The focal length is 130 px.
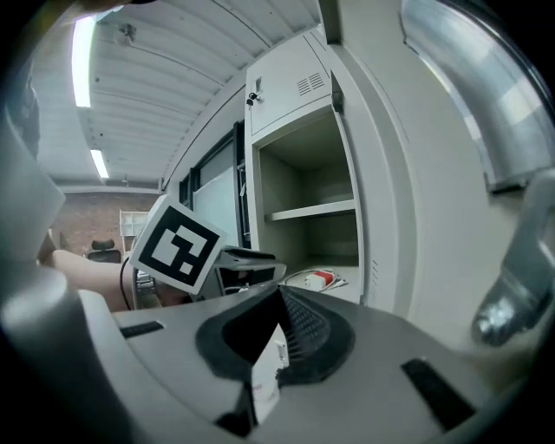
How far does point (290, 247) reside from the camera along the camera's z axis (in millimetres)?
509

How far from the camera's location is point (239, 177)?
4.885 ft

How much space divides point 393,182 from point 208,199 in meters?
2.481

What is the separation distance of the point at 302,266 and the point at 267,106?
580 millimetres

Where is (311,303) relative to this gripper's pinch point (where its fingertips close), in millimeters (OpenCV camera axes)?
(27, -2, -34)

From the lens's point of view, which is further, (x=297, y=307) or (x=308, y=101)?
(x=308, y=101)

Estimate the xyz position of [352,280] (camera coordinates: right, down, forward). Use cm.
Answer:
(20.5, 16.5, 32.3)

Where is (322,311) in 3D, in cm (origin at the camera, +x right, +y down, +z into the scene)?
(2.4, 5.0, 6.3)

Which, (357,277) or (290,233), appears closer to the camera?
(357,277)

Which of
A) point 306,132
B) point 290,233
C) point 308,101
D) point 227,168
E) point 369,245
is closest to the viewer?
point 369,245

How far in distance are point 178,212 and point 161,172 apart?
4600 mm

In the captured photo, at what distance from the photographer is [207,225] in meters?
0.106

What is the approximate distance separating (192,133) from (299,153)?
2386 millimetres

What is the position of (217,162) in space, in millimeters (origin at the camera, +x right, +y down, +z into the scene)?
(-1094, -1043, 2070)

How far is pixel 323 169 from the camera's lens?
63.4 cm

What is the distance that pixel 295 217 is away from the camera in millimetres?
341

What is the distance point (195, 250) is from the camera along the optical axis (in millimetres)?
98

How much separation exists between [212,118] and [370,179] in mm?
2147

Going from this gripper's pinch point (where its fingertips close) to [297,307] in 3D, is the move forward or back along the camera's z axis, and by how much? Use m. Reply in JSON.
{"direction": "back", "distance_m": 0.028}

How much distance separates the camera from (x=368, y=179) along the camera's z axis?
160 mm

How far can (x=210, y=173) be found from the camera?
2.227 m

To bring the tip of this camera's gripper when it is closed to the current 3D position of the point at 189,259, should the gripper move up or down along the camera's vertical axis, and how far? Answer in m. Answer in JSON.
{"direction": "up", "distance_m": 0.022}

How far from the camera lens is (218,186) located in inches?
76.07

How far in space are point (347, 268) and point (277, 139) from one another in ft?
1.559

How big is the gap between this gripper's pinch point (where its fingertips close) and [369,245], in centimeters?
18.5

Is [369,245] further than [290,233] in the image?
No

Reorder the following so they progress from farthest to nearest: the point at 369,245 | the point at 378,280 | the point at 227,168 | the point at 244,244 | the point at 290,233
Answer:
the point at 227,168 > the point at 244,244 > the point at 290,233 > the point at 369,245 > the point at 378,280
